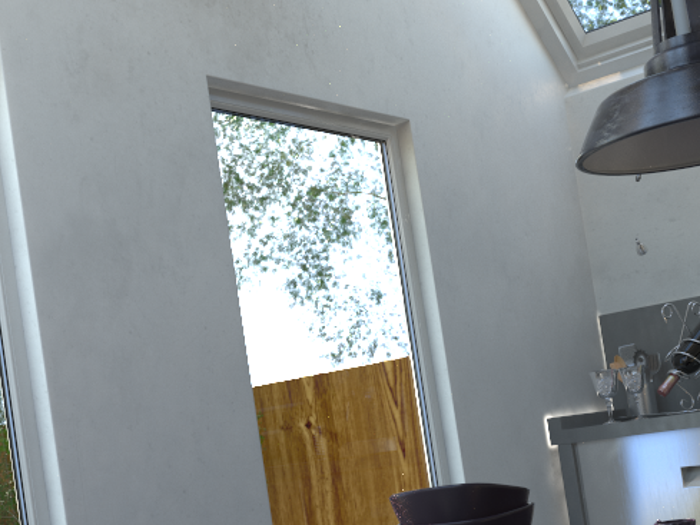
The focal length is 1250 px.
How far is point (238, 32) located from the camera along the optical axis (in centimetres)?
358

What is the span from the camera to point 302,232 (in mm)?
3744

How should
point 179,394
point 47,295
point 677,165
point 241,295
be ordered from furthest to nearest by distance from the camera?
point 241,295, point 179,394, point 47,295, point 677,165

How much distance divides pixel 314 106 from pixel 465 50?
944mm

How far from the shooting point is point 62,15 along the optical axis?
9.98ft

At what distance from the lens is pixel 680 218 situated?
4.88m

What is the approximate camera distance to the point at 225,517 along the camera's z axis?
311 cm

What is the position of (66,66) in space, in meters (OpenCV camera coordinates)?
(-0.67, -0.46, 3.01)

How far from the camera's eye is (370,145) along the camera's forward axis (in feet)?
13.6

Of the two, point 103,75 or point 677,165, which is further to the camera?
point 103,75

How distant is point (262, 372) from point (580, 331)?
1.84 meters

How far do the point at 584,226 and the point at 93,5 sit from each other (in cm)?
256

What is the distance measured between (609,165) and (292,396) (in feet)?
4.66

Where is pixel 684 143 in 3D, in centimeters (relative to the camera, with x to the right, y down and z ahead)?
(63, -22, 244)

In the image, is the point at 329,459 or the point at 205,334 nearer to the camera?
the point at 205,334

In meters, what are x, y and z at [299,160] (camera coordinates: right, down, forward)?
(-0.15, -0.30, 3.81)

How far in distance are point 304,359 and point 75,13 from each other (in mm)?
1158

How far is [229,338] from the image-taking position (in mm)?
3268

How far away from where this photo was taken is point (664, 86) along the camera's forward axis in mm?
2104

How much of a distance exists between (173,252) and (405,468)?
46.3 inches

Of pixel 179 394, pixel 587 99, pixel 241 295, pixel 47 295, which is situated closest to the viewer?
pixel 47 295

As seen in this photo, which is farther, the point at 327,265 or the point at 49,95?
the point at 327,265

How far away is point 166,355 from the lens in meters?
3.07
